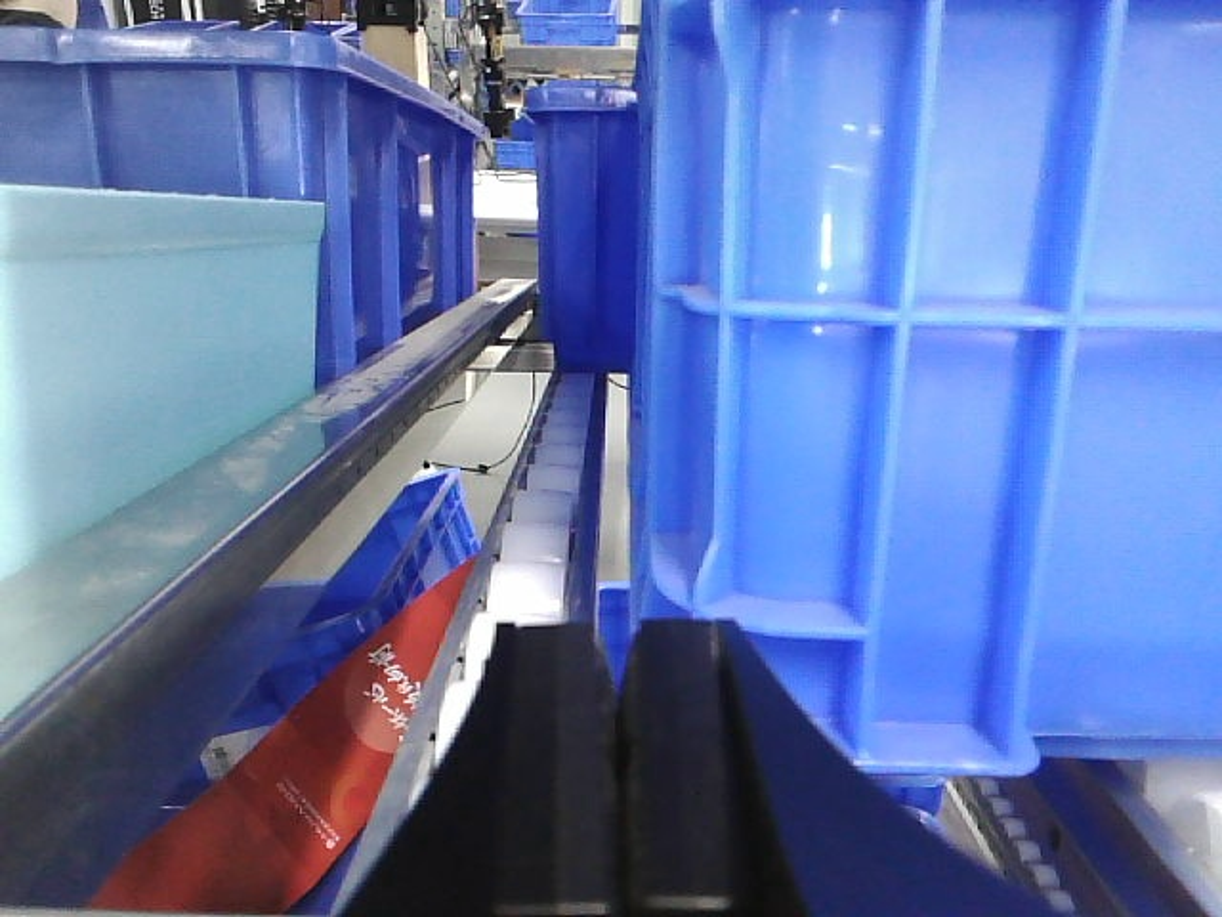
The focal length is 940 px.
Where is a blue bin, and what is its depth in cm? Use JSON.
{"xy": [583, 119], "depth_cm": 55.3}
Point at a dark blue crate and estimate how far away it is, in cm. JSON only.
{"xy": [167, 106], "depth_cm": 41.3}
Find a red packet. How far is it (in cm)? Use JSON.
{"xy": [226, 868], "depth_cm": 70.9}
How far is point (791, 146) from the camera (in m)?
0.175
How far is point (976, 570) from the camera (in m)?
0.197
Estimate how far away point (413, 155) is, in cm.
57.3
